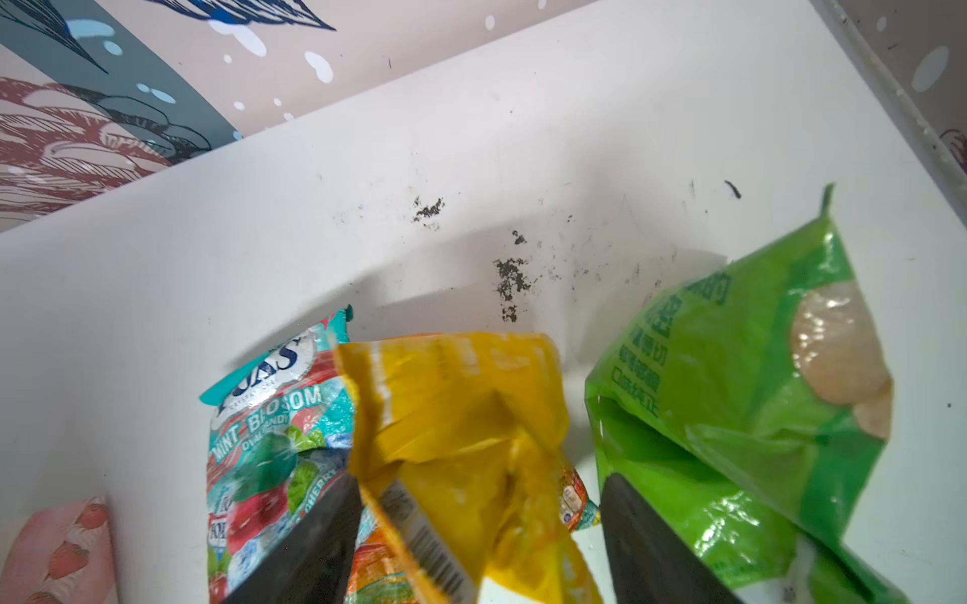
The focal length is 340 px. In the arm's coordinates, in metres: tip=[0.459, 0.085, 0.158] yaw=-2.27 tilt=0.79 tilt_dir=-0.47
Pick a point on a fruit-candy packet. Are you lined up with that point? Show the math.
Fruit-candy packet: pixel (740, 388)
Spot straight below the gripper: (526, 441)
Offset right in the picture ≈ 0.078 m
Offset up in the picture ≈ 0.025 m
Picture right, in the arm's axes = (cos(yaw), sin(yaw)) = (cos(-2.27), sin(-2.27)) = (-0.644, -0.765)
Picture up, in the arm's axes = (-sin(yaw), cos(yaw)) = (0.765, -0.644)
Move = offset right × picture right + offset up × picture up = 0.078 × (-0.644, -0.765) + 0.025 × (0.765, -0.644) = (-0.031, -0.076) m
Goal = tip + move = (0.459, 0.085) + (-0.031, -0.076) = (0.428, 0.009) m
Distance to move = √((-0.031)² + (-0.076)²) = 0.082 m
Lined up (within 0.02 m)? 0.082 ≥ 0.02, so no
